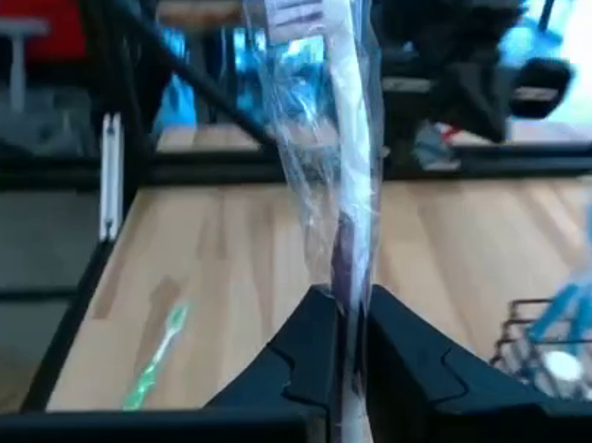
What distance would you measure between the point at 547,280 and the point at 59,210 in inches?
23.36

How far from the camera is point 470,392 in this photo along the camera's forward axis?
0.061 metres

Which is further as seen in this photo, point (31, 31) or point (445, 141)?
point (31, 31)

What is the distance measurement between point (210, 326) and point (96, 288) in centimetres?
13.9

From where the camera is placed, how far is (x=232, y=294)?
0.499 meters

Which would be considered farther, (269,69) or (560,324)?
(560,324)

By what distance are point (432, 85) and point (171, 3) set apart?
133.2 centimetres

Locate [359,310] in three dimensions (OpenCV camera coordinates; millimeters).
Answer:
(12, 17, 93)

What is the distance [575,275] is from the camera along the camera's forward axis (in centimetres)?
51.4

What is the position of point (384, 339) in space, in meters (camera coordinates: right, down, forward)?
(0.015, 0.020, 0.079)

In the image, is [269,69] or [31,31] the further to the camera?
[31,31]

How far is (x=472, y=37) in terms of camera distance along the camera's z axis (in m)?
0.389

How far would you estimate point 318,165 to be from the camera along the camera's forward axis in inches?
4.11

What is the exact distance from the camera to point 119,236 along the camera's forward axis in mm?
575

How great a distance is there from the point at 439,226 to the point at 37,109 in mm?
1795

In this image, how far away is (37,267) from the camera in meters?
0.547

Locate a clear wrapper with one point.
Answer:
[338, 144]

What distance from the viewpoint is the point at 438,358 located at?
0.070m
